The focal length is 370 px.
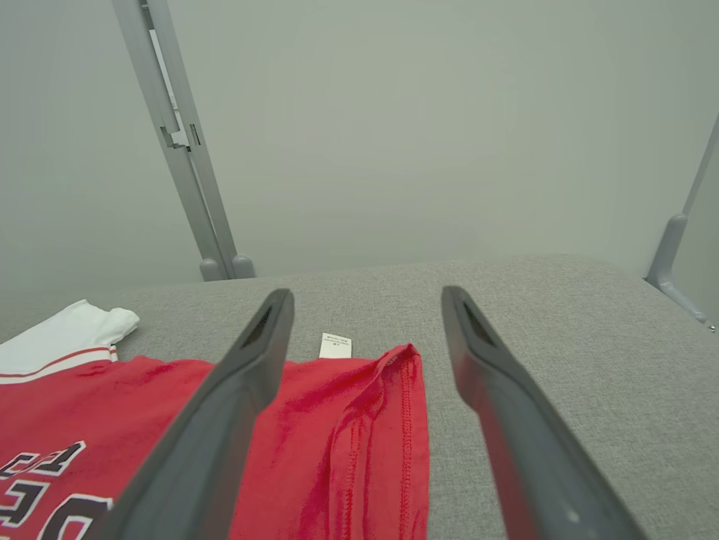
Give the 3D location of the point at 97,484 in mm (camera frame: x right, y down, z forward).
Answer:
(-159, 131, 217)

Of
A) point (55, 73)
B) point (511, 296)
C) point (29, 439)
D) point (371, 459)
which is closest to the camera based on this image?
point (371, 459)

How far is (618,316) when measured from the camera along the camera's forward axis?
343 mm

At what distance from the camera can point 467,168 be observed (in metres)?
0.697

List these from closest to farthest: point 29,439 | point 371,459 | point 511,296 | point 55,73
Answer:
point 371,459
point 29,439
point 511,296
point 55,73

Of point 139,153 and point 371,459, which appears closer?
point 371,459

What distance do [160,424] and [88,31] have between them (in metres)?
0.628

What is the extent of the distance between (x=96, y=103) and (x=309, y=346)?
59.4 centimetres

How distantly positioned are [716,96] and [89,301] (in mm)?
1060

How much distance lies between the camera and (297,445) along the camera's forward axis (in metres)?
0.235

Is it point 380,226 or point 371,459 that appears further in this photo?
point 380,226

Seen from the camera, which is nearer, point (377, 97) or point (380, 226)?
point (377, 97)

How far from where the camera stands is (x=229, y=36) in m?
0.562

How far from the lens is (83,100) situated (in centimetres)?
59.2

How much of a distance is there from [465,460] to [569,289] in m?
0.236

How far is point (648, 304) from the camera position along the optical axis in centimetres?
36.5

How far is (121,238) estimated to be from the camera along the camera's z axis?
2.373 ft

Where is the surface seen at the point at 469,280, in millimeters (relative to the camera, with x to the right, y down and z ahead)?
(120, 11, 406)

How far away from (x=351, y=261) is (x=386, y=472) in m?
0.579

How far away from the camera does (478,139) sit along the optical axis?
67.0 centimetres

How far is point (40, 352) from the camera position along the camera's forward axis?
1.098 ft

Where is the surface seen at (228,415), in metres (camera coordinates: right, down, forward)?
(-0.024, 0.027, 0.069)

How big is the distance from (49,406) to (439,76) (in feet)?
2.162
